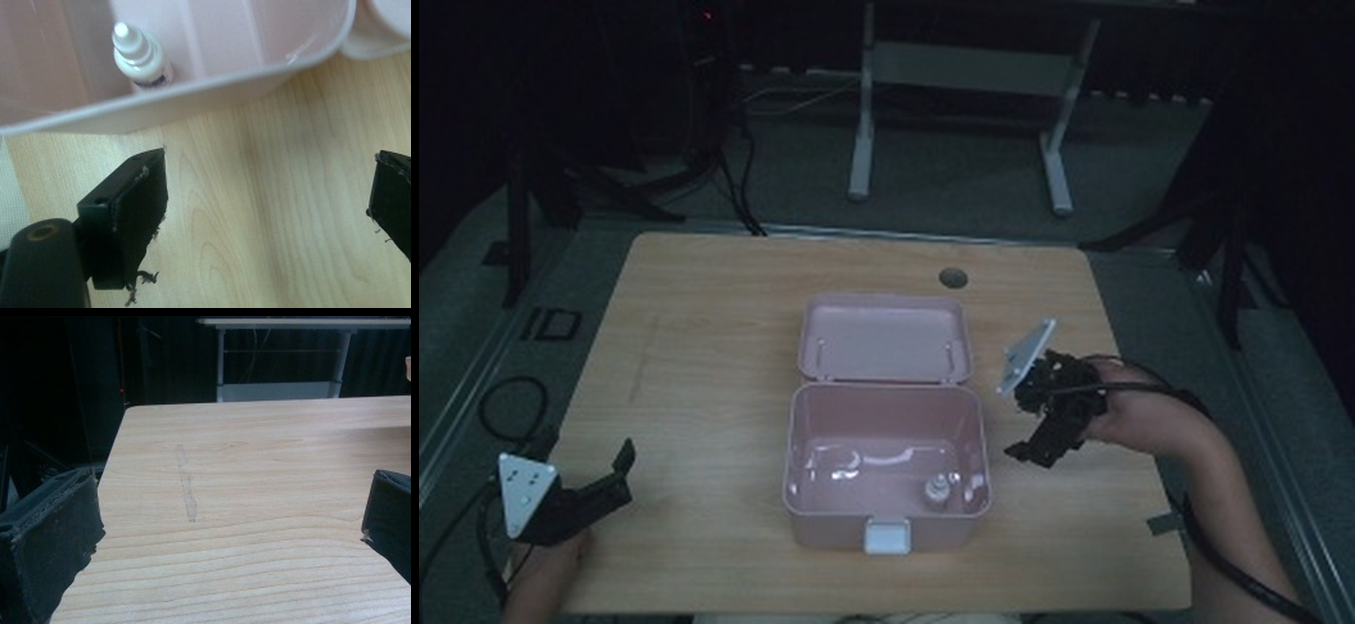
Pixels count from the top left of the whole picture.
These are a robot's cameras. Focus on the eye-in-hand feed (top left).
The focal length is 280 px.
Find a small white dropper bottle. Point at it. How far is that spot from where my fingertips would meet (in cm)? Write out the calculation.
Where the fingertips would meet: at (263, 170), depth ≈ 11.2 cm
Small white dropper bottle: at (140, 59), depth ≈ 15.5 cm
Forward = object depth − fingertip depth = 15.5 − 11.2 = 4.3 cm
Right of the fingertips ≈ -6.5 cm
Down from the fingertips ≈ -5.9 cm
Straight-line distance = √(forward² + right² + down²) = √(4.3² + (-6.5)² + (-5.9)²) = 9.8 cm
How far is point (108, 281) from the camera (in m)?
0.07
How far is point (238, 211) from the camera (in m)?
0.23
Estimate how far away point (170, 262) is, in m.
0.23
